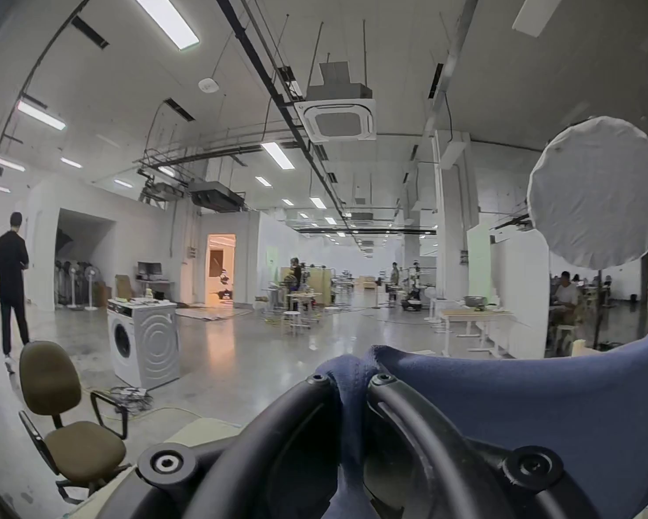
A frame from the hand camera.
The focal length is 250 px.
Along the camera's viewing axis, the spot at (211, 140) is 636.0 centimeters out.
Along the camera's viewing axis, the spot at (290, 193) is 829.2 centimeters out.
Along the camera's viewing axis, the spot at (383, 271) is 766.2 centimeters out.
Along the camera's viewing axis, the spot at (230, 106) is 518.5 centimeters out.
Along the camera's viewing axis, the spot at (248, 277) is 719.7 centimeters out.
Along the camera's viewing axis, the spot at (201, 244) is 751.7 centimeters out.
